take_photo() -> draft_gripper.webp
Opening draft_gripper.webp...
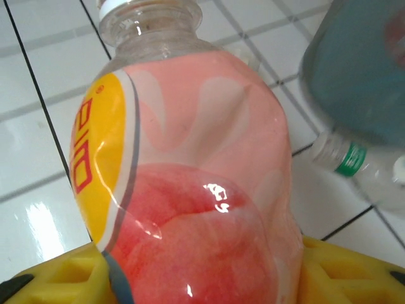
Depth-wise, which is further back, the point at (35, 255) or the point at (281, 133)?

point at (35, 255)

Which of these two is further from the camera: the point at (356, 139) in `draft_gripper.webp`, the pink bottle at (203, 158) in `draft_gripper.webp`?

point at (356, 139) in `draft_gripper.webp`

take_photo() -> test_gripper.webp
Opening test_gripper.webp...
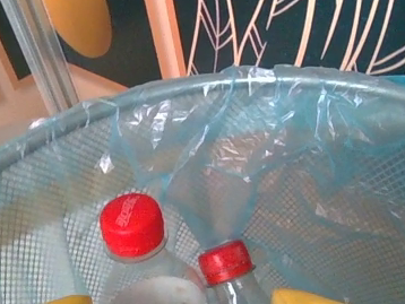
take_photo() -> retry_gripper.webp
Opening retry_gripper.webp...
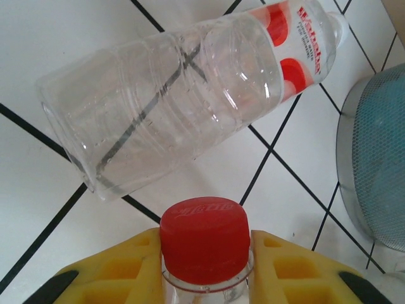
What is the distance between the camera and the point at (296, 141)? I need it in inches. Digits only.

9.1

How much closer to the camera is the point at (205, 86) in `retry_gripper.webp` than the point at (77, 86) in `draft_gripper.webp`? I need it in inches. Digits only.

8.2

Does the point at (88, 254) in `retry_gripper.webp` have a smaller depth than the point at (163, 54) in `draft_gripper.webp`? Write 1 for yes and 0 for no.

0

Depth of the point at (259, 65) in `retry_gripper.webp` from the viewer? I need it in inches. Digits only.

5.0

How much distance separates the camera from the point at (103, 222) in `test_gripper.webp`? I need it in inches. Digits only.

8.3

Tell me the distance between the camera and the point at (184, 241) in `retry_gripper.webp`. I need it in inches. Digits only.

2.4

